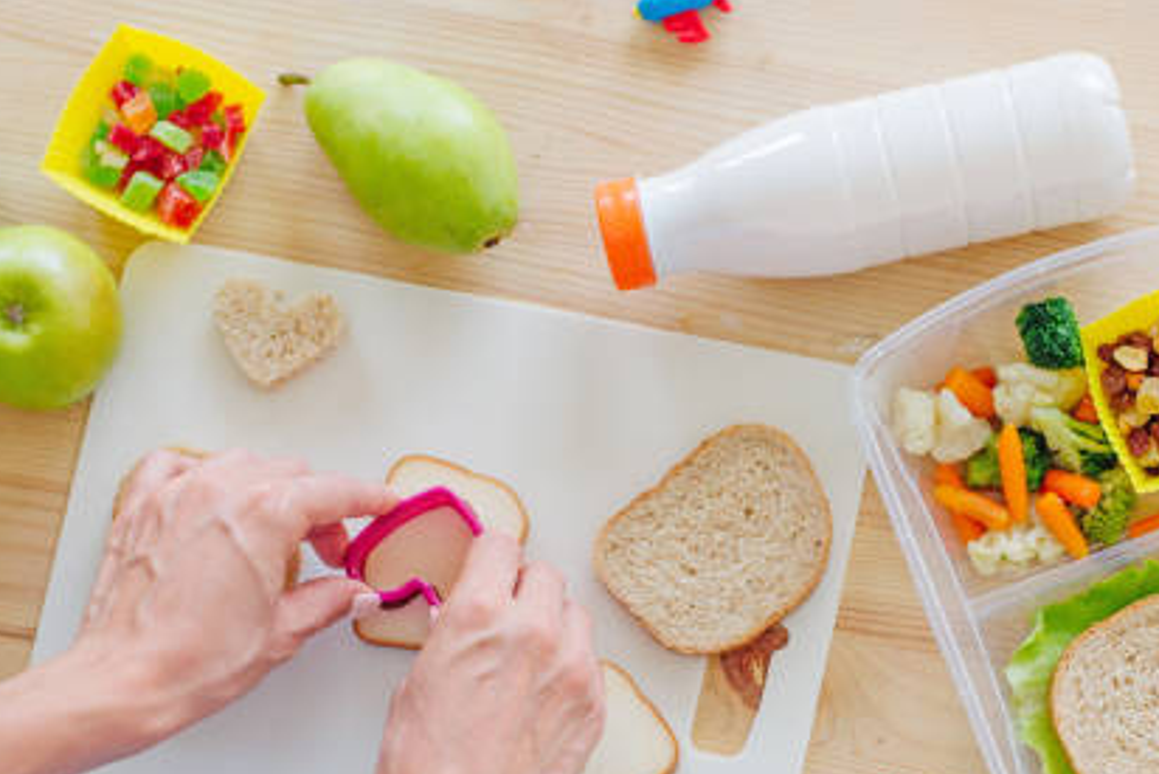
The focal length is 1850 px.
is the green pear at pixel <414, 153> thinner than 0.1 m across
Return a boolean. True
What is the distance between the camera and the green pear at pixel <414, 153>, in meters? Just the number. 0.724
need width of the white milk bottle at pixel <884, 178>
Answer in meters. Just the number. 0.064
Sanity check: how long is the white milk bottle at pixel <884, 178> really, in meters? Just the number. 0.213
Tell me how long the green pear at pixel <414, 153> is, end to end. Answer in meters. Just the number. 0.108
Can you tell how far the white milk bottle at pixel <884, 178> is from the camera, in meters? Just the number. 0.732
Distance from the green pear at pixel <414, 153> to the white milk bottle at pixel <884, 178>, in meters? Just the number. 0.185
